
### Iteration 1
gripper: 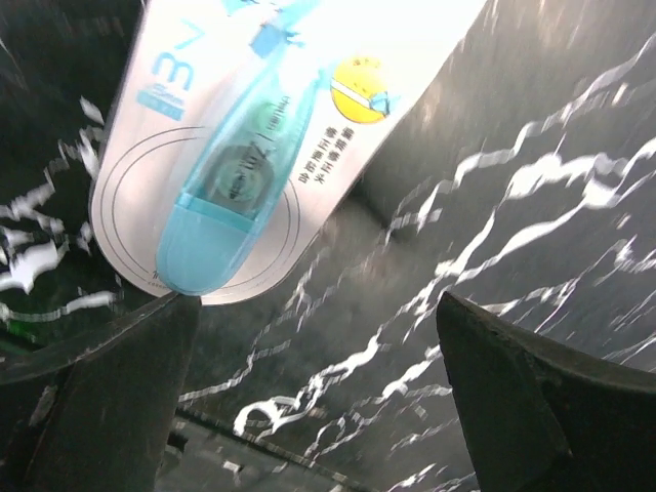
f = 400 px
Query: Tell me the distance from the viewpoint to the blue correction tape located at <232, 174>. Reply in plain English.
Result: 10.8cm.

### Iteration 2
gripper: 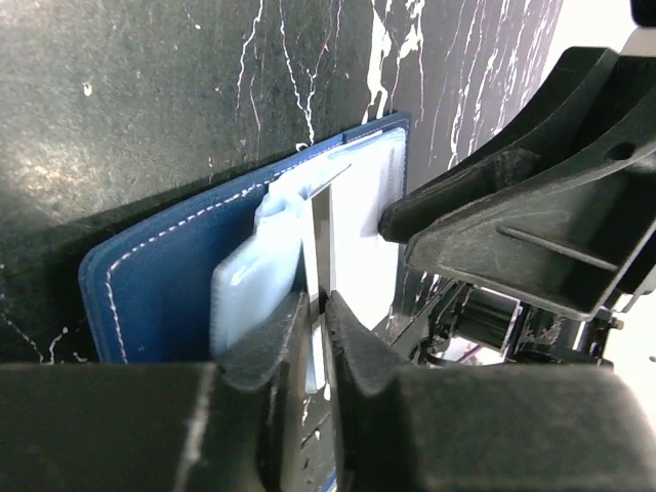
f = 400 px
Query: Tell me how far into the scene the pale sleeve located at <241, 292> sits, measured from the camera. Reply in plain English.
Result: Its depth is about 9.9cm.
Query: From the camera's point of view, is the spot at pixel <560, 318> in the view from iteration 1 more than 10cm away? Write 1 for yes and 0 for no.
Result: 1
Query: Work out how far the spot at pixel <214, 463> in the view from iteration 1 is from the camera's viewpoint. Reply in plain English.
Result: Looks like 22.6cm.
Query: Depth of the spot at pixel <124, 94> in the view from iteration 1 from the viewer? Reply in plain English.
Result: 11.2cm or so.
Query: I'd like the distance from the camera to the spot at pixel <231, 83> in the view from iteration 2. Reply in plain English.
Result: 9.7cm from the camera.
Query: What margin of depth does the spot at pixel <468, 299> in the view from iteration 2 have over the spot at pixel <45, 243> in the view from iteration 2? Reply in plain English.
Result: Approximately 37.7cm.
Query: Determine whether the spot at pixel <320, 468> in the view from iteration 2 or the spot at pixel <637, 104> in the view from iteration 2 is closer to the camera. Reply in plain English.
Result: The spot at pixel <637, 104> in the view from iteration 2.
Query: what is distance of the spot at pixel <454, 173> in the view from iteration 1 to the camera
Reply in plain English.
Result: The camera is 14.7cm from the spot at pixel <454, 173> in the view from iteration 1.
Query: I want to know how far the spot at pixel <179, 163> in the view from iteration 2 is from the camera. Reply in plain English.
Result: Estimated at 9.1cm.
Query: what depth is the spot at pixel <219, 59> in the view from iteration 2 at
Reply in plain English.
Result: Depth: 9.2cm.
